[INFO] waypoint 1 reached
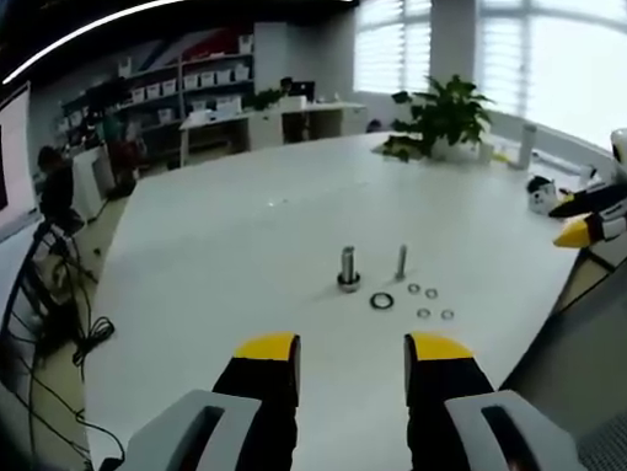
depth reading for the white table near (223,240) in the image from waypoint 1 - 0.52 metres
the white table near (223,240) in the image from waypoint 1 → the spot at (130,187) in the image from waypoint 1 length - 4.02 metres
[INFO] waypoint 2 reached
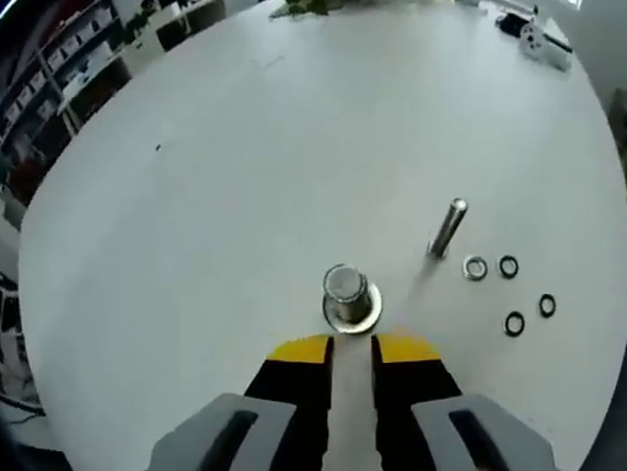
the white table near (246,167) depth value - 0.25 metres
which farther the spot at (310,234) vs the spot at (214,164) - the spot at (214,164)
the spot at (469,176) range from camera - 0.20 metres
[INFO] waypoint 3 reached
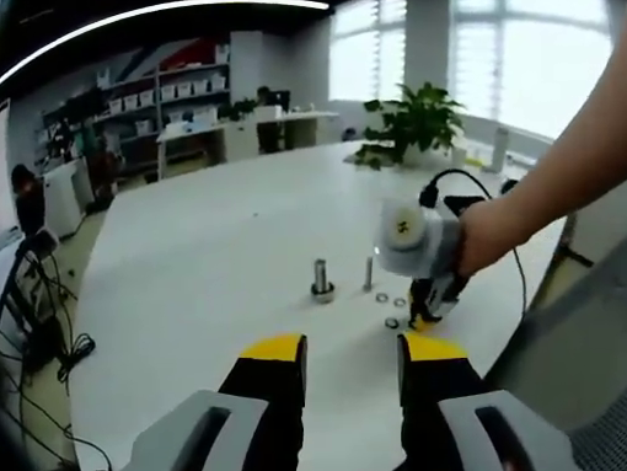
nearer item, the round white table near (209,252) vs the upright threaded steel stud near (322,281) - the upright threaded steel stud
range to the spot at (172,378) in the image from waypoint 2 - 0.17 metres
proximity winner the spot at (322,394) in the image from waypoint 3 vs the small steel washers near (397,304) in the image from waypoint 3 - the spot at (322,394) in the image from waypoint 3
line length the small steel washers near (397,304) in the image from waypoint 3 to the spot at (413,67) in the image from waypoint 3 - 3.02 metres
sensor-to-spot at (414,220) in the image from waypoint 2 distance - 0.19 metres
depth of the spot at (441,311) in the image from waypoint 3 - 0.26 metres
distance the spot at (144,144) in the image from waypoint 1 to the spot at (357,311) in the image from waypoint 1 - 5.43 metres
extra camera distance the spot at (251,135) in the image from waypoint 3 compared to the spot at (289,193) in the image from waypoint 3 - 2.18 metres
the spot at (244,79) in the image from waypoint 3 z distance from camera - 4.63 metres
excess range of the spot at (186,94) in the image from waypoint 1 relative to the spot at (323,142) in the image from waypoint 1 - 3.02 metres
